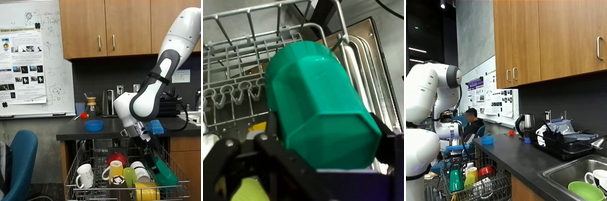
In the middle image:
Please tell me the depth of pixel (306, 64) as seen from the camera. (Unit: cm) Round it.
Close to 17 centimeters.

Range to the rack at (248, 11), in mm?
Depth: 192 millimeters.

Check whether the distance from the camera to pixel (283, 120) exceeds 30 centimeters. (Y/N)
N

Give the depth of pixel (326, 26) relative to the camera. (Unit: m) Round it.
Maybe 0.93 meters.

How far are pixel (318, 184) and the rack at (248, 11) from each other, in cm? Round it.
approx 17 centimeters

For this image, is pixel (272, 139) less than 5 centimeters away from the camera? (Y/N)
N

